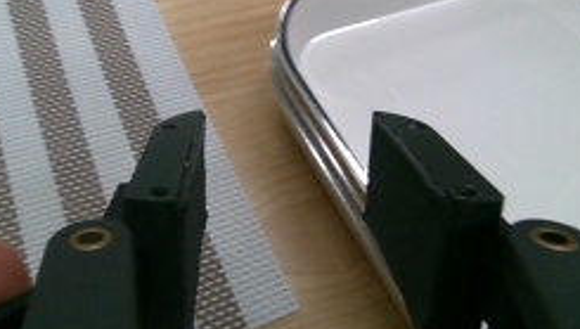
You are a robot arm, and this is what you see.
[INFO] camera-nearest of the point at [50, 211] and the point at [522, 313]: the point at [522, 313]
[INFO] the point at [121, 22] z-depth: 16.9 centimeters
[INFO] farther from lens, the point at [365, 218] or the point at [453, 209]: the point at [365, 218]
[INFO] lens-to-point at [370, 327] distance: 14.0 centimeters
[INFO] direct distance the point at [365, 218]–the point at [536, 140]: 10.4 centimeters
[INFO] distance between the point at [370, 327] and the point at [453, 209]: 7.5 centimeters
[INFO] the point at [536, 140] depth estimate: 18.4 centimeters
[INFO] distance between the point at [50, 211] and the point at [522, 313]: 11.2 centimeters
